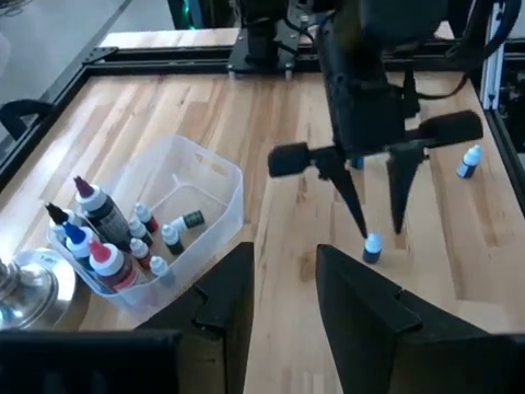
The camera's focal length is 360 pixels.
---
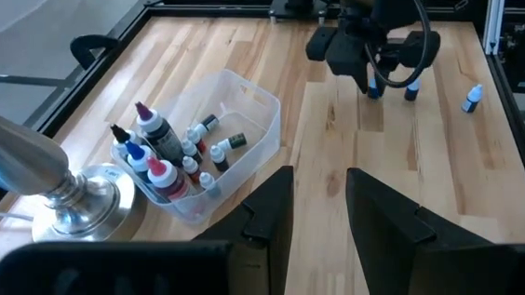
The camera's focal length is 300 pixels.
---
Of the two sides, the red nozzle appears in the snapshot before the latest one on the left.
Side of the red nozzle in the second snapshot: left.
